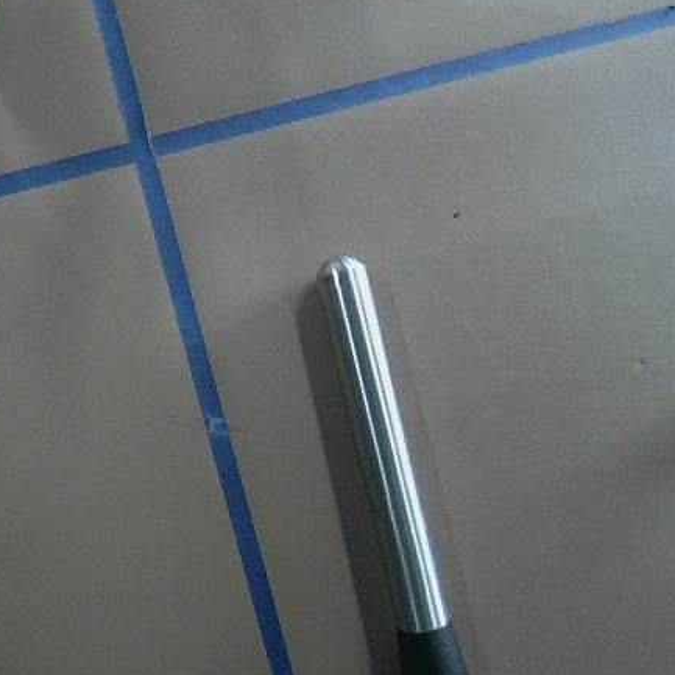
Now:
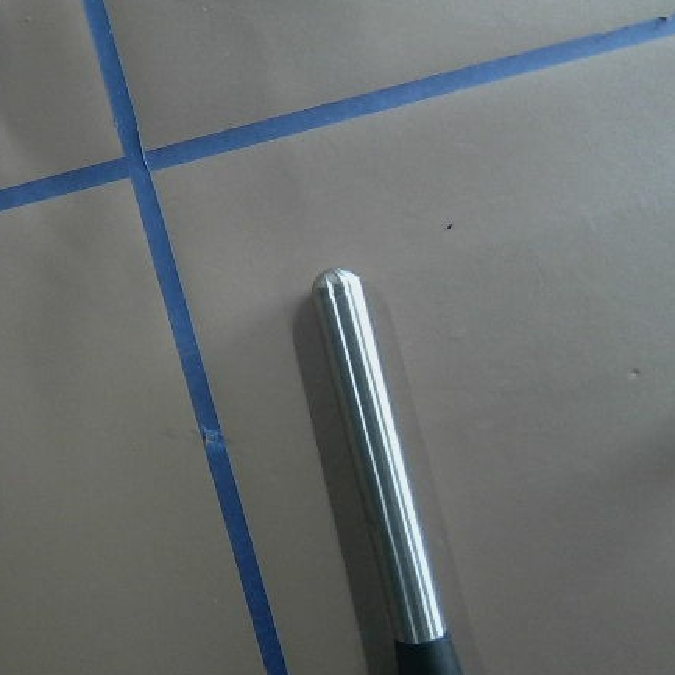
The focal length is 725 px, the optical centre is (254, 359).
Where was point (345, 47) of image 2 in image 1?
[352, 33]
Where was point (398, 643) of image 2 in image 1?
[400, 631]
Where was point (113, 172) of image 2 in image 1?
[117, 157]
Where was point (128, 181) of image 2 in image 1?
[133, 167]
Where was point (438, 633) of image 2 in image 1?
[441, 622]
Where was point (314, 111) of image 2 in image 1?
[320, 97]
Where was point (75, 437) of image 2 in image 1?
[78, 423]
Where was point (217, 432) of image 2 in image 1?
[221, 419]
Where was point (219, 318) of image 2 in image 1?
[223, 305]
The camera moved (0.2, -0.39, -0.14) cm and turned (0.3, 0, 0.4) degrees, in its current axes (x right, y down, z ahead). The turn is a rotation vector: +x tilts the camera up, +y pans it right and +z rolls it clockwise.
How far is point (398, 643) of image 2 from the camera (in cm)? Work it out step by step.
Match in image 1: (400, 631)
Lens distortion: small
With the camera's turn undone = (400, 631) rotated by (-0.3, 0, -0.4) degrees = (402, 634)
Disparity in y = 634 − 643 = -9 px, too small to triangulate
Estimated depth ≈ 33.1 cm
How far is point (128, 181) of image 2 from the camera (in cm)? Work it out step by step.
Match in image 1: (133, 167)
Lens distortion: small
With the camera's turn undone = (133, 167) rotated by (-0.3, 0, -0.4) degrees = (132, 172)
Disparity in y = 172 − 181 = -9 px, too small to triangulate
Estimated depth ≈ 34.0 cm
